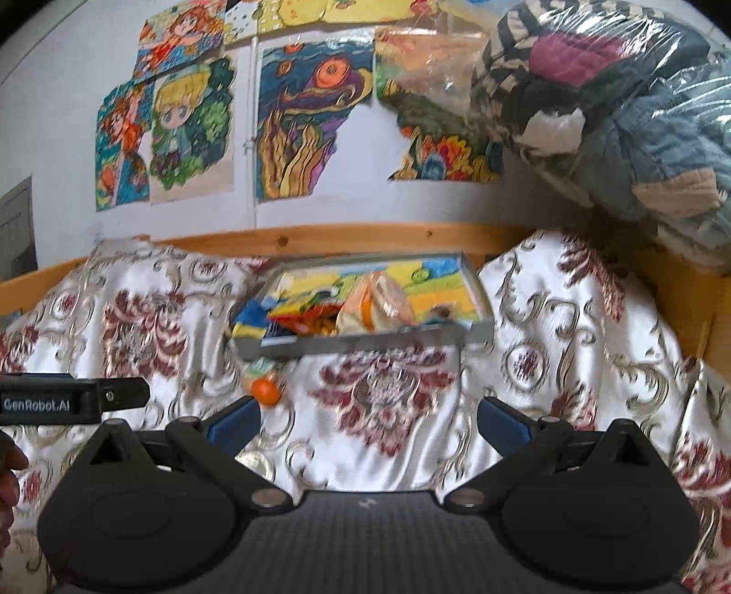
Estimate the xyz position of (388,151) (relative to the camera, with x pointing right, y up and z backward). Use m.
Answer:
(0.040, 0.335, -0.626)

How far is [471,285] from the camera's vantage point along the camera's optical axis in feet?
1.741

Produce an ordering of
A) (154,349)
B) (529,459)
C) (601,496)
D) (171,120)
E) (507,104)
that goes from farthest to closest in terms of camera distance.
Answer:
(171,120) > (154,349) > (507,104) > (529,459) > (601,496)

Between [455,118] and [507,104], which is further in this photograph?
[455,118]

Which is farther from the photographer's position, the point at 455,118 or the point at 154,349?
the point at 455,118

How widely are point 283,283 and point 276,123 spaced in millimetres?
355

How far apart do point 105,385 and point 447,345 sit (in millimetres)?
366

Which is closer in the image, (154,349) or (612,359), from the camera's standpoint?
(612,359)

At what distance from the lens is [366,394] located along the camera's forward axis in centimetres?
37.0

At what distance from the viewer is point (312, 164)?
647 mm

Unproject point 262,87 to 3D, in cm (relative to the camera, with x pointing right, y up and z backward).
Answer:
(-23.6, 50.7, -59.5)

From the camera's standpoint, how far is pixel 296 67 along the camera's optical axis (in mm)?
576

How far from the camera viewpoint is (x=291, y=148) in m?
0.638

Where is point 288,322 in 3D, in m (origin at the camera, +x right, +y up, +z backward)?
(-0.101, -0.008, -0.416)

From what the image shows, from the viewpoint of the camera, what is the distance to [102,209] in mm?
712

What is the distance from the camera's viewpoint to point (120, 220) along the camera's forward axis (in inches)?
28.23

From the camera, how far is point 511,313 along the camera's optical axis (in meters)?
0.429

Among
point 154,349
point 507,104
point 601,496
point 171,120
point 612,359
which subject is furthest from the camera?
point 171,120

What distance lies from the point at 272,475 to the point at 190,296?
0.326m

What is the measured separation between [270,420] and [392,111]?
0.607m

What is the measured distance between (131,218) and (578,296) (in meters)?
0.984

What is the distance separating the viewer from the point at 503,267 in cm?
50.3

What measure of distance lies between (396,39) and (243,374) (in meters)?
0.716
